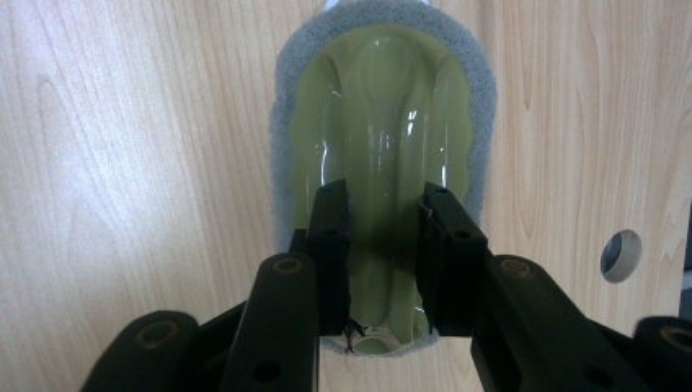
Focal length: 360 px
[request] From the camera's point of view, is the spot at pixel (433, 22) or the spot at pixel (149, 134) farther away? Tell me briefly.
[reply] The spot at pixel (149, 134) lies farther out.
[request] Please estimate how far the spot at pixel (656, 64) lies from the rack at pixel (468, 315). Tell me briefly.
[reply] I'd need a view that shows the rack, and this one doesn't.
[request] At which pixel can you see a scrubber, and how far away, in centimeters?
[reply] (384, 98), 9.3 centimetres
